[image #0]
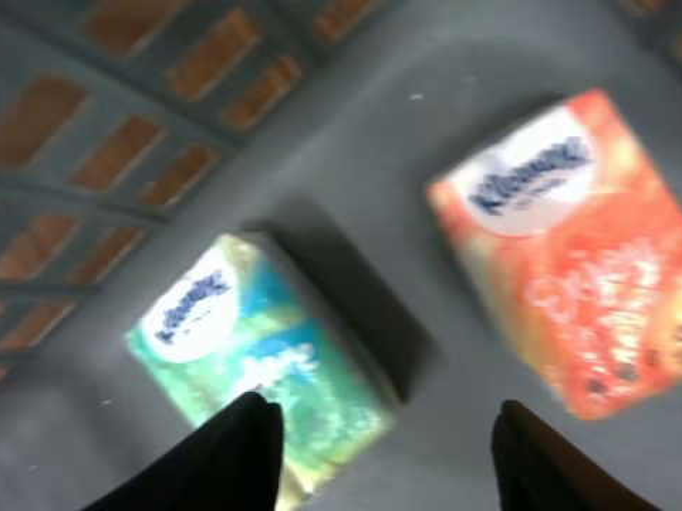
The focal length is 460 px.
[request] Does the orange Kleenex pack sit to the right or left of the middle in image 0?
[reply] Right.
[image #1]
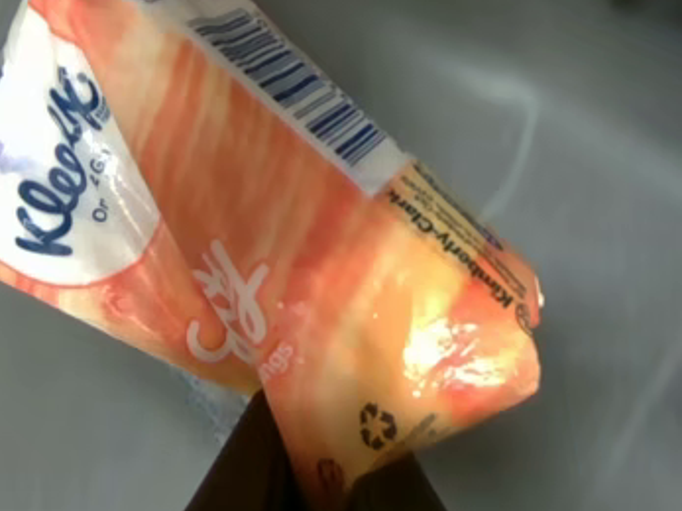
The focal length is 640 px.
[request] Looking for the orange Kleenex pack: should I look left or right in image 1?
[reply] Left.
